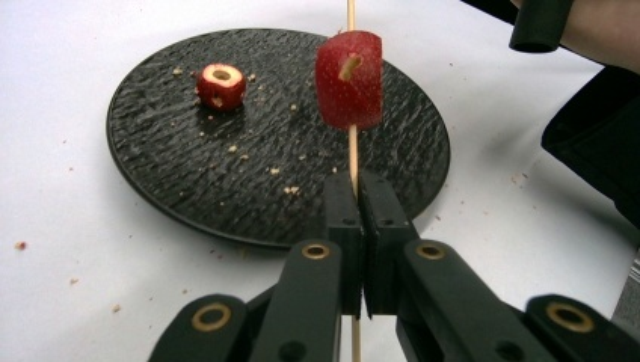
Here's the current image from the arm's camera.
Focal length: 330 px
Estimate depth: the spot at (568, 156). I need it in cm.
About 20.6 centimetres
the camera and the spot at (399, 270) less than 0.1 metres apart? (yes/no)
Yes
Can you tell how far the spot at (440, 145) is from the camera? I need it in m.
About 0.210 metres
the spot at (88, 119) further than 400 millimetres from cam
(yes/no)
No
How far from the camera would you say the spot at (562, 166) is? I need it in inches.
About 9.9 inches
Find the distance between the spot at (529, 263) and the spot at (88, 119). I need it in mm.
About 280 millimetres
